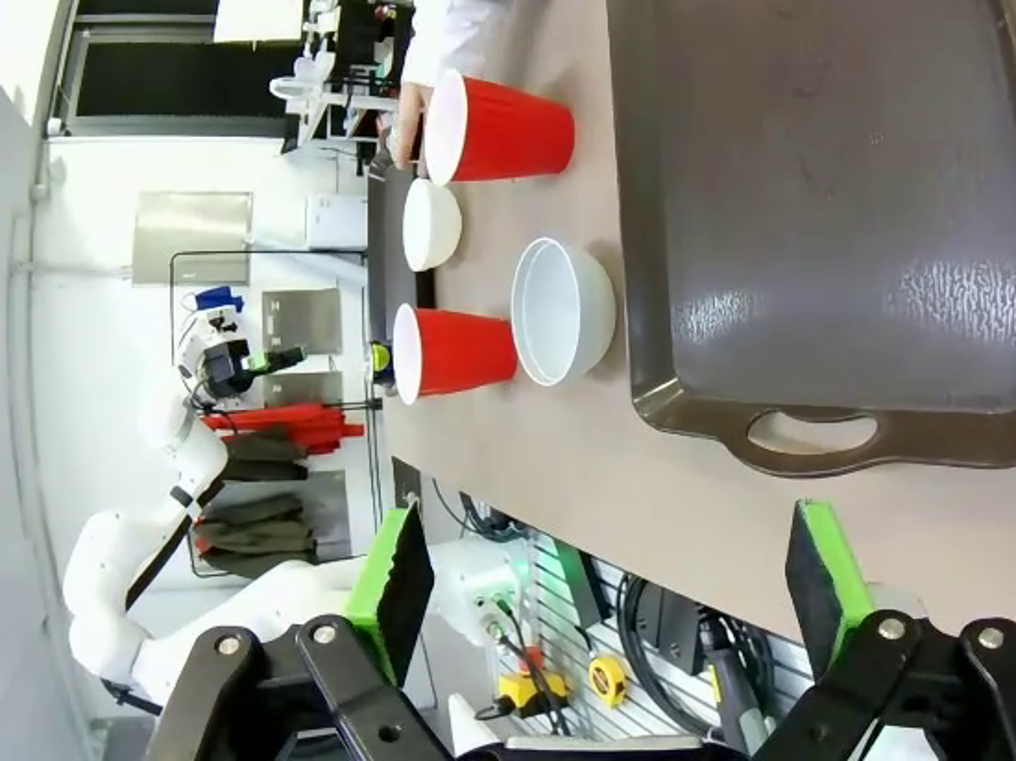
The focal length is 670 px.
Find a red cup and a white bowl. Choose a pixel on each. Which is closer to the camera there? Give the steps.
Red cup: pixel (488, 132), depth ~ 49.9 cm
White bowl: pixel (558, 316), depth ~ 56.1 cm
Depths: 49.9 < 56.1
Closer: red cup
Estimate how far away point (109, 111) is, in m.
3.277
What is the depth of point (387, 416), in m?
1.154
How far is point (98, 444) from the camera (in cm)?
322.5
